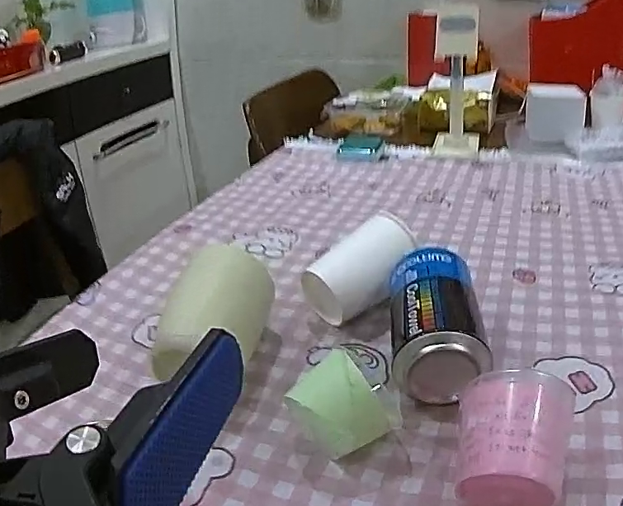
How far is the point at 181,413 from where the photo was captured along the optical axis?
9.6 centimetres

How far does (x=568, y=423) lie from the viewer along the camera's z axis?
246 millimetres

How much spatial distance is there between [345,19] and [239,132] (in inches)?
19.30

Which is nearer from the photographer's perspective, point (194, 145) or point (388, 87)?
point (388, 87)

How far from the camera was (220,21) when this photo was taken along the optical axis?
139.5cm

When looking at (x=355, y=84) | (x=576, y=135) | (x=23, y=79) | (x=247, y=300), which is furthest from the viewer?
(x=355, y=84)

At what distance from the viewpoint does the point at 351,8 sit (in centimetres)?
122.0

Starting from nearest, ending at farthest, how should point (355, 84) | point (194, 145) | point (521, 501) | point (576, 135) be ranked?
point (521, 501) → point (576, 135) → point (355, 84) → point (194, 145)

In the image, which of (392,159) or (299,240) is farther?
(392,159)

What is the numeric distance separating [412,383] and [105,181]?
4.089 feet

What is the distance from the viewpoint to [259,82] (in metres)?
1.44

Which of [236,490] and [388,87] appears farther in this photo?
[388,87]

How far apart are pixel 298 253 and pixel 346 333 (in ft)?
0.49

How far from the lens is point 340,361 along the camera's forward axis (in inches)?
11.66

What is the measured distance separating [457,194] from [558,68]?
1.700 feet

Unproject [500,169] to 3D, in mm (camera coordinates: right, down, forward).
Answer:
(270, -119, 691)

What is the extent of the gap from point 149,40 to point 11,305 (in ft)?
3.04

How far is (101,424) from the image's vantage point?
1.120ft

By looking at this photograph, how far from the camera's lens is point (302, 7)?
1.27 m

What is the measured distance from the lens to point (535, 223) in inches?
21.22

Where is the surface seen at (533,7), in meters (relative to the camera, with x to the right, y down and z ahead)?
(0.506, -0.584, 1.023)

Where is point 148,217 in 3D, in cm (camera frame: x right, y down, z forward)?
(-51.0, -9.6, 153.0)

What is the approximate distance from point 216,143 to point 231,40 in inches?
13.08
